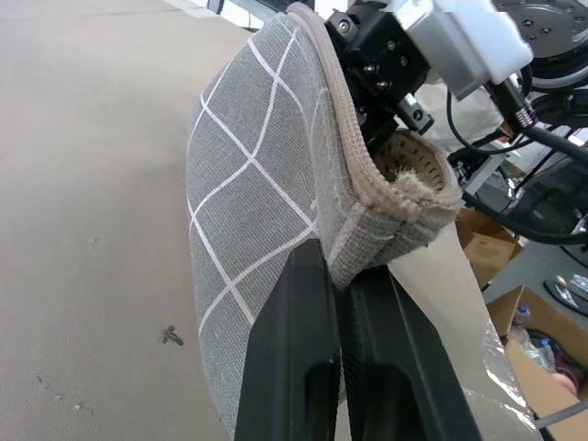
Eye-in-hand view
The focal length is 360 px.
(1) what is distance of the surface at (336, 83) to the camera
Reply in plain English.
Solution: Approximately 9.4 centimetres.
(2) Need depth of the surface at (358, 29) from the camera. Reply in plain English.
Solution: Somewhere near 14.8 centimetres.
(3) Measure how far the surface at (77, 131) and the surface at (263, 163) are from each other. Reply in plain English.
Solution: The distance is about 13.6 centimetres.
(4) which is deeper the surface at (573, 19) or the surface at (339, 207)
Reply in plain English.
Solution: It's the surface at (573, 19).
(5) Is the surface at (258, 210) out past 8 centimetres from the camera? Reply YES or NO.
Solution: YES
